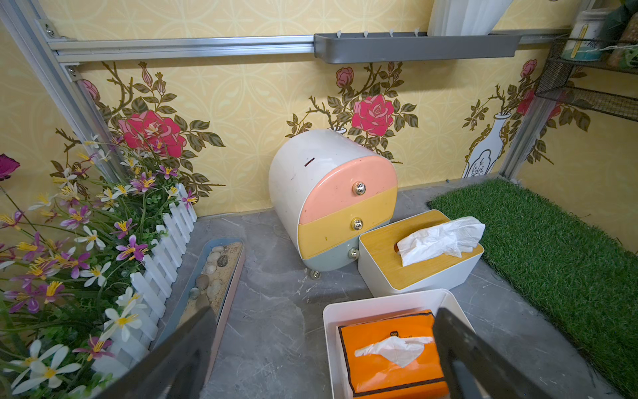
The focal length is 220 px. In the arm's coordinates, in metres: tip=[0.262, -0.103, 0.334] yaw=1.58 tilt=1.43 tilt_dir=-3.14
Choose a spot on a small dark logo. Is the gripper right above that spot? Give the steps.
Small dark logo: pixel (393, 333)
Where the gripper would land: below the image
Error right in the image: about 0.104 m
Error up in the image: about 0.100 m
Image right, in the arm's axes = (cos(yaw), sin(yaw)) = (cos(1.58), sin(1.58)) = (-0.009, 1.000)
Image up, in the arm's axes = (-sin(yaw), cos(yaw)) = (-1.000, -0.009)
Move = error right * image right + error up * image up = 0.104 * (-0.009, 1.000) + 0.100 * (-1.000, -0.009) = (-0.101, 0.103) m
Target = tip + move = (0.262, -0.103) + (-0.101, 0.103) = (0.161, 0.000) m
Length of the move = sqrt((-0.101)^2 + 0.103^2) = 0.144 m
Lined up (within 0.02 m)? 0.144 >= 0.02, so no
